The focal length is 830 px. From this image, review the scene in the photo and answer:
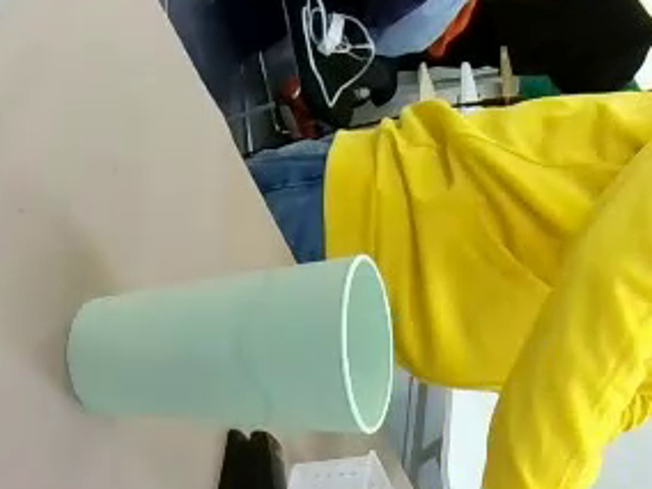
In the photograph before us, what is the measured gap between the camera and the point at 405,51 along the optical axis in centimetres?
258.2

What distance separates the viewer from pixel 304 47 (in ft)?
7.41

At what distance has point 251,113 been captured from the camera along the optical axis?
103.32 inches

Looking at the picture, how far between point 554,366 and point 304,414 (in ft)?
1.21

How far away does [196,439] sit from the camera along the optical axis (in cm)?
55.4

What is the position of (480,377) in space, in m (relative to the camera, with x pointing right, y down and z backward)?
(0.183, 0.151, -0.948)

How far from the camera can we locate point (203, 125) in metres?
0.62

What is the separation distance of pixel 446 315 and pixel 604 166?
0.774ft

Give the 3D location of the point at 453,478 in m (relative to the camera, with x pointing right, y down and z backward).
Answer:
(0.246, 0.434, -1.505)

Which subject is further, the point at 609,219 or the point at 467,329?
the point at 467,329

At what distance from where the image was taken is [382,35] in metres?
2.50

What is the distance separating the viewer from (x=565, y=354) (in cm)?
68.7

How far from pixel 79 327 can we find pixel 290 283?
0.13 metres

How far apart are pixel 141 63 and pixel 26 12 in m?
0.12

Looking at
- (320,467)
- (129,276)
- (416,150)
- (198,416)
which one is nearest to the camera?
(198,416)

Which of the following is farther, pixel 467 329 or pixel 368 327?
pixel 467 329

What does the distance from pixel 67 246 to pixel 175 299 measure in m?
0.08

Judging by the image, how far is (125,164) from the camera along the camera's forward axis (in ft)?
1.67

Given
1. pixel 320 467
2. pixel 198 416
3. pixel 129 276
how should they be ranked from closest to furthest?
pixel 198 416
pixel 129 276
pixel 320 467

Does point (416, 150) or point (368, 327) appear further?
point (416, 150)

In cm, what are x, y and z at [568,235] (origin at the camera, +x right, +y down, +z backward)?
(24.3, -1.4, -81.0)

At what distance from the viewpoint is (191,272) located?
57.8 centimetres

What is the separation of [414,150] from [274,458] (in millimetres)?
391
